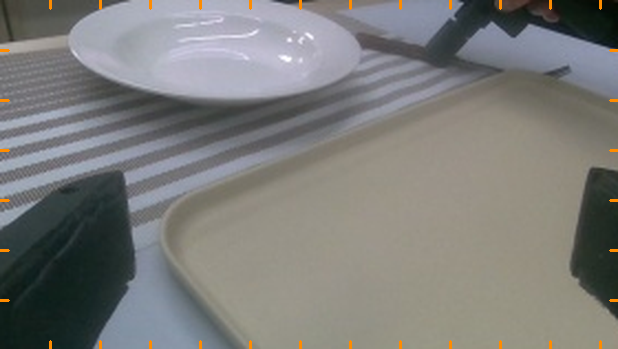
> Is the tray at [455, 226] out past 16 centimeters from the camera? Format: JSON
{"value": true}
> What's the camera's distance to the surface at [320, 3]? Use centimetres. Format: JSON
{"value_cm": 68.0}
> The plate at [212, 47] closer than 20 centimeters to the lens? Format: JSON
{"value": false}
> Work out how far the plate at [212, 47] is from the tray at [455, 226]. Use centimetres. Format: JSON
{"value_cm": 26.4}
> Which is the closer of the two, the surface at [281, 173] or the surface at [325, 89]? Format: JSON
{"value": "surface at [281, 173]"}
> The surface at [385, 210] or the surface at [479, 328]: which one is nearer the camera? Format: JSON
{"value": "surface at [479, 328]"}
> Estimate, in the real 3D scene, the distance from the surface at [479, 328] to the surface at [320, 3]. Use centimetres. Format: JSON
{"value_cm": 57.2}
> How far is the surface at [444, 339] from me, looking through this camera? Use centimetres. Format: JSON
{"value_cm": 19.5}
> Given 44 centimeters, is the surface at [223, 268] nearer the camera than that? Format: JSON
{"value": true}
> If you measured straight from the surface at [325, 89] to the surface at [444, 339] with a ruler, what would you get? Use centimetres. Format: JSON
{"value_cm": 23.6}
